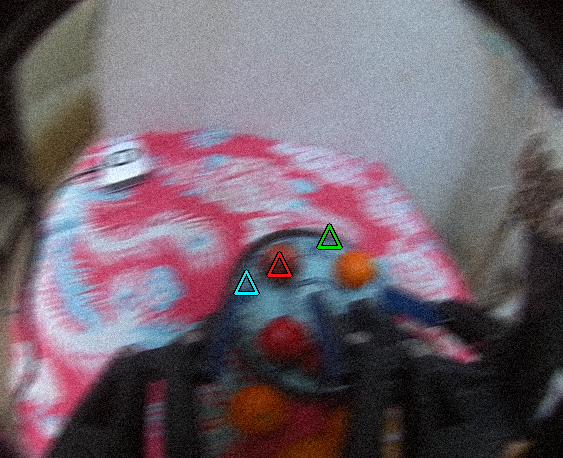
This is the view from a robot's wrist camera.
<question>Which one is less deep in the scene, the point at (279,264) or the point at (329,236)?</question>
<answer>The point at (279,264).</answer>
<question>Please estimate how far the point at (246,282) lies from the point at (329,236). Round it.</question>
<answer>9cm.</answer>
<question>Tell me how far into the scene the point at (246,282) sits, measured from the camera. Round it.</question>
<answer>16cm.</answer>
